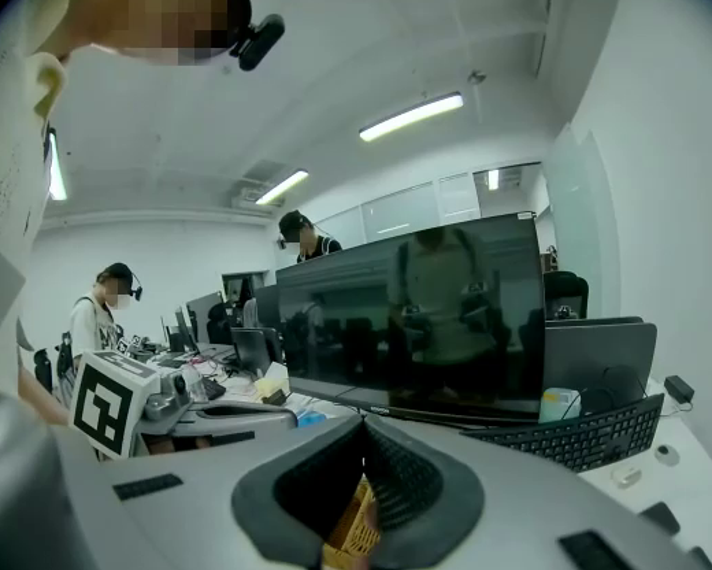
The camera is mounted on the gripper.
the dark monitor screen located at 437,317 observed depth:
0.339 meters.
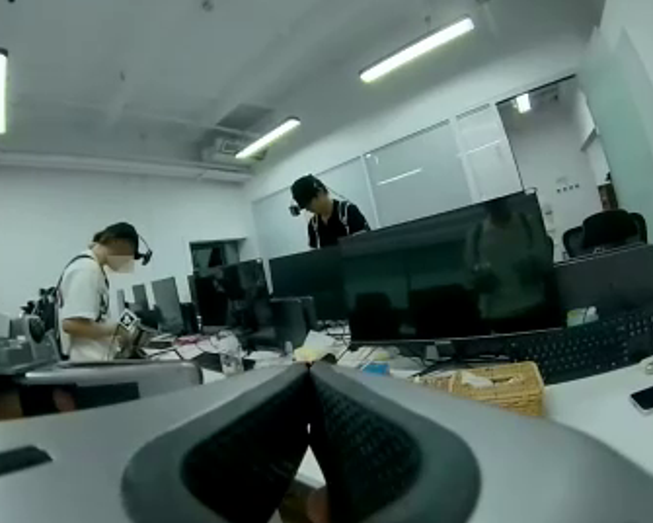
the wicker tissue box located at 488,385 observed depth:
0.545 meters.
